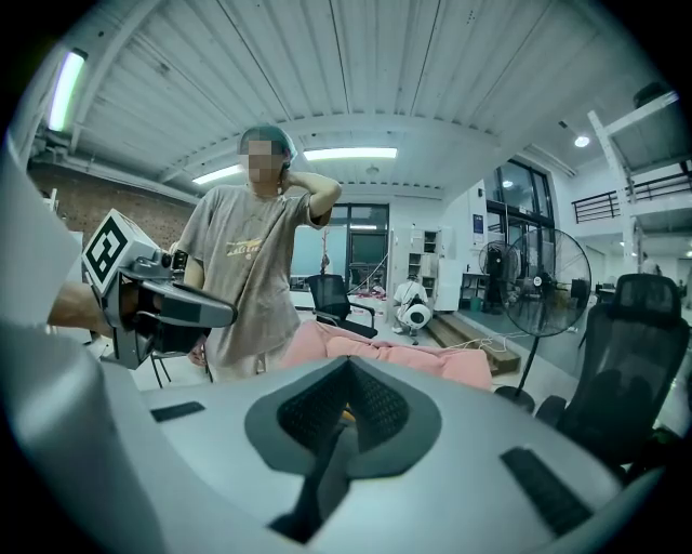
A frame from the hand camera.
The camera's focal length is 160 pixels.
In terms of distance to the camera, which is greater: the spot at (497,279) or the spot at (408,129)?
The spot at (497,279) is the farther one.
From this vantage point, how far off is the spot at (487,347)?
The spot at (487,347) sits about 5.1 ft away.
Who's farther from the camera here, the spot at (258,334) or the spot at (408,250)?
Farther: the spot at (408,250)
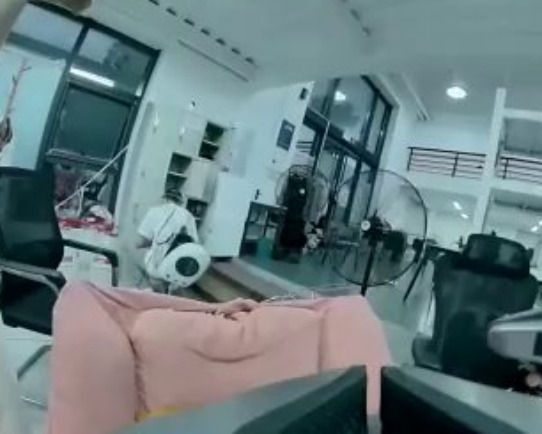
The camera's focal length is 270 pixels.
In terms of distance to the camera, which is greater: the spot at (220,32) or the spot at (443,48)?
The spot at (220,32) is the farther one.
From this vantage point, how far off is the spot at (530,155)?
The spot at (530,155) sits about 4.2 ft away.
Who's farther from the camera here, the spot at (401,69) or the spot at (167,178)?
Farther: the spot at (167,178)
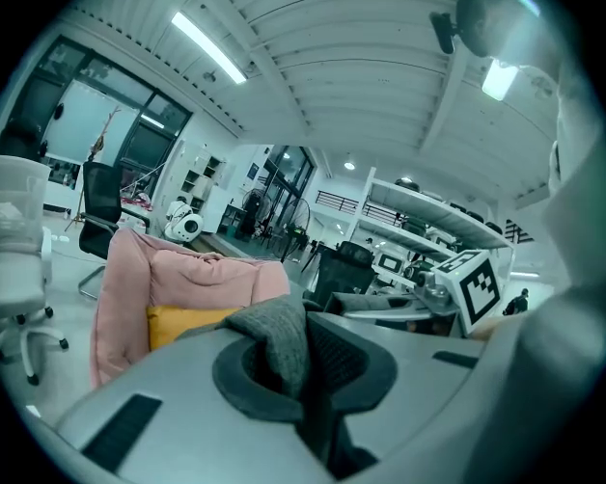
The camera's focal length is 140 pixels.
In terms of distance to the camera, which is greater: the spot at (393,318) or the spot at (326,264)?
The spot at (326,264) is the farther one.
From this vantage point, how far off is the spot at (351,189)?
The spot at (351,189) sits about 20.1 ft away.
Who's farther from the camera here, the spot at (410,227) or the spot at (234,202)?
Farther: the spot at (234,202)
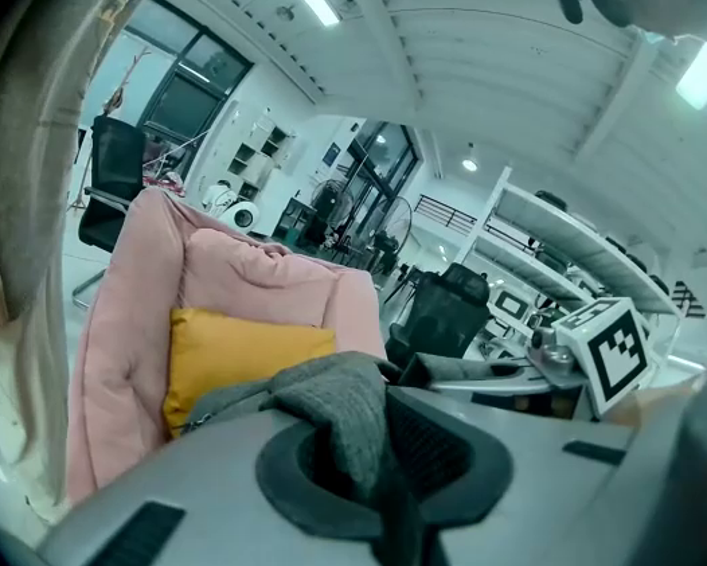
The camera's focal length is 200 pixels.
In terms of distance to the camera, which is greater: the spot at (218,159) or the spot at (389,191)?
The spot at (389,191) is the farther one.
From this vantage point, how far off is the spot at (393,149)?
The spot at (393,149) sits about 17.7 ft away.
Who's farther from the camera here, the spot at (286,269) or the spot at (192,346)?
Farther: the spot at (286,269)
